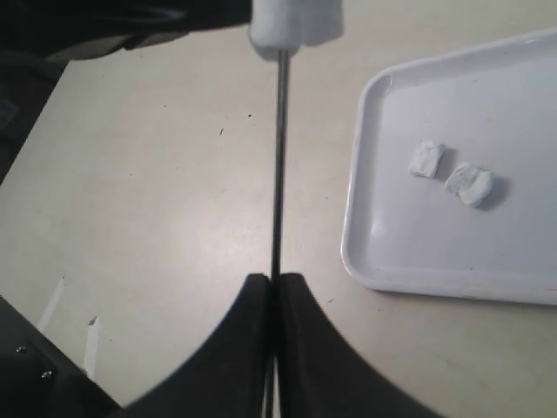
Input: Less than 14 inches between the lens and point [92, 131]?
Output: nope
Input: What depth does the camera see point [542, 236] at? A rough figure will do. Use a full sentence.
Output: In camera coordinates, point [542, 236] has a depth of 10 inches.
Input: How much extra distance from the camera does point [145, 391] have compared with point [343, 314]? A rough figure will do. Use a full sentence.
Output: Along the viewing axis, point [145, 391] lies beyond point [343, 314] by 3 inches.
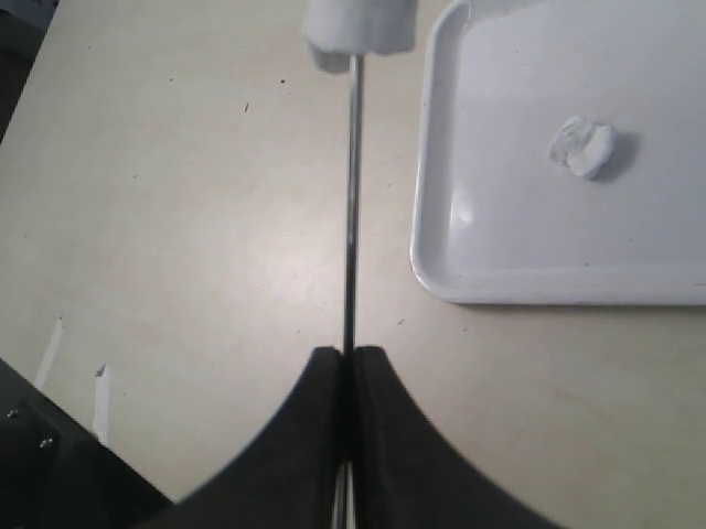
Input: Less than 5.5 inches between the lens and point [516, 464]?
Output: nope
Input: What depth does the camera see point [386, 343] at? A rough figure will do. Use a full sentence.
Output: In camera coordinates, point [386, 343] has a depth of 12 inches.
Input: How much extra distance from the camera does point [330, 179] have compared with point [480, 375]? A rough figure will do. Use a full sentence.
Output: Along the viewing axis, point [330, 179] lies beyond point [480, 375] by 4 inches.
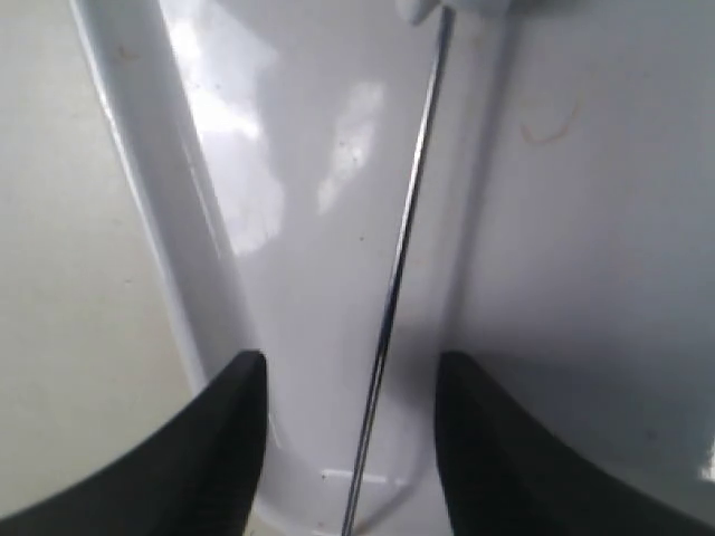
Input: Less than 11 inches between the lens and point [495, 284]?
Output: yep
Input: What depth does the camera see point [375, 350] at? A rough figure will do. Use a full sentence.
Output: In camera coordinates, point [375, 350] has a depth of 5 inches.
Input: How much extra distance from the camera does point [55, 423] have compared with point [474, 279]? A rough figure will do. Use a full sentence.
Output: Along the viewing axis, point [55, 423] lies beyond point [474, 279] by 3 inches.
